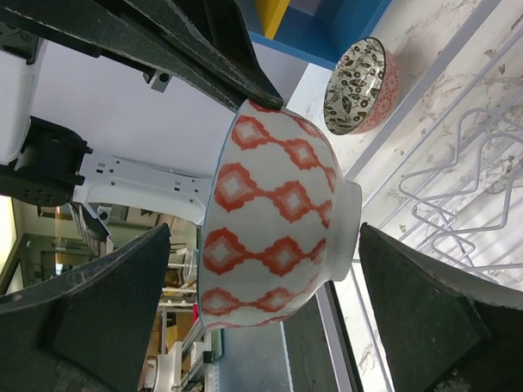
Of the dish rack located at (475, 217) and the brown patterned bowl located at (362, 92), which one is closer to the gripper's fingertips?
dish rack
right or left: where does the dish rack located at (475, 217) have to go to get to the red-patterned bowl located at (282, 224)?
left
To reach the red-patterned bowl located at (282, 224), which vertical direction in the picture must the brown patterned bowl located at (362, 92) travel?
down
